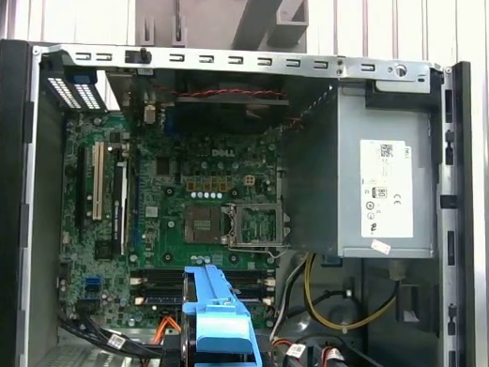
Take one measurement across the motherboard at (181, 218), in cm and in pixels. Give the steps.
Real size ≈ 24.7 cm
Edges: (61, 214), (285, 223)
Size in pixels = sqrt((285 - 61)^2 + (223 - 214)^2) = 224 px
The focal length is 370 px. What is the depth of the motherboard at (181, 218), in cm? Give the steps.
Distance = focal length * real size / size in pixels = 370 * 24.7 / 224 = 40.8 cm
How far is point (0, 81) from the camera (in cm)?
26.5
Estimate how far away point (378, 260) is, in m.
0.412
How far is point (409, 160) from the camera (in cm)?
29.7
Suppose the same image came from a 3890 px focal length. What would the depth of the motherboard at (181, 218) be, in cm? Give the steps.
Distance = focal length * real size / size in pixels = 3890 * 24.7 / 224 = 428.9 cm
